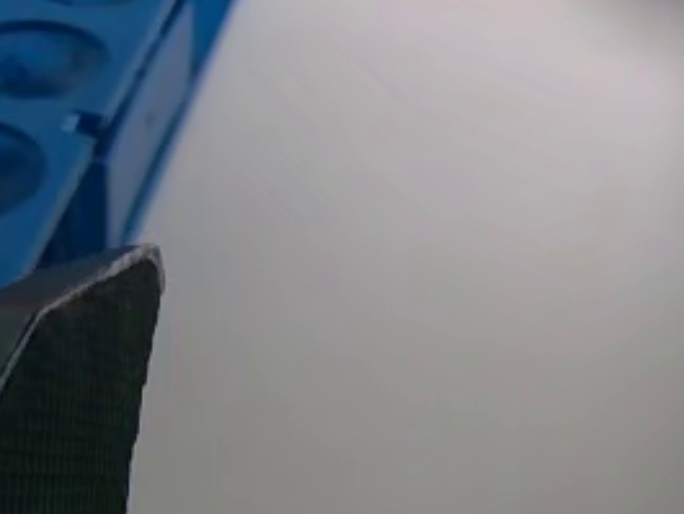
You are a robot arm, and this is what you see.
1. Find which of point [631, 269] and point [372, 71] lies farther from the camera. Reply in plain English.
For point [631, 269] versus point [372, 71], the deeper object is point [372, 71].
2. Which is the closer of the two, point [86, 81] or point [192, 73]? Reply in plain English.
Looking at point [86, 81] and point [192, 73], what sits nearer the lens is point [86, 81].
3. Let me know the depth of point [78, 275]. Give it in centimetres. Reply in plain English.
The estimated depth of point [78, 275] from the camera is 8.7 cm.
4. Estimate the distance between the camera and point [476, 267]. Give it in centimetres. Reply in plain English.
Seen from the camera, point [476, 267] lies at a depth of 23.6 cm.
5. Estimate the distance between the camera and point [447, 324]. Give it in centimetres. Reply in plain English.
The depth at point [447, 324] is 22.1 cm.
6. How much is the distance from point [447, 324] to point [631, 269]? Give it in centimetres. Reply in plain English.
The Euclidean distance from point [447, 324] to point [631, 269] measures 5.2 cm.
